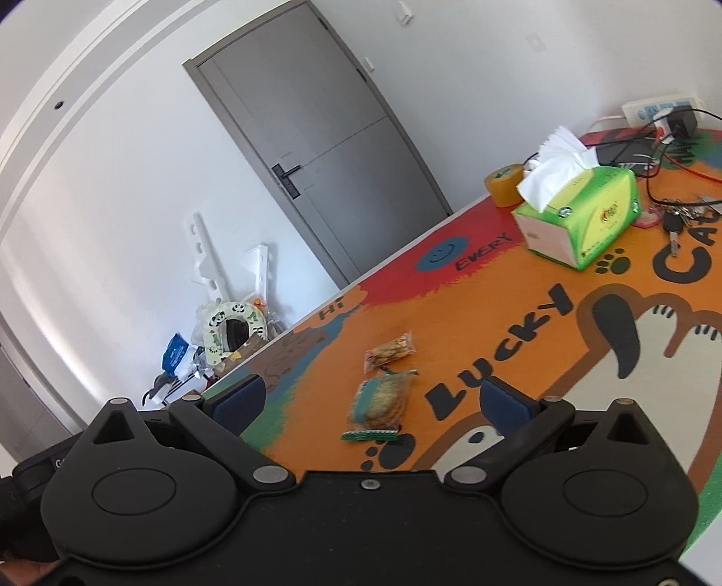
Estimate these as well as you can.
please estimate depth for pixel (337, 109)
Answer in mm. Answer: 1671 mm
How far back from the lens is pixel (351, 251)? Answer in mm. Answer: 1951 mm
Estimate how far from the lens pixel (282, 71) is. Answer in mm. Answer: 1535 mm
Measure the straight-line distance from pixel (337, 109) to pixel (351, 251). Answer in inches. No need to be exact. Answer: 33 in
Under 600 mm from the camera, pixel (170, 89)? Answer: Nope
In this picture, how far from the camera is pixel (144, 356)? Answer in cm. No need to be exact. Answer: 189 cm
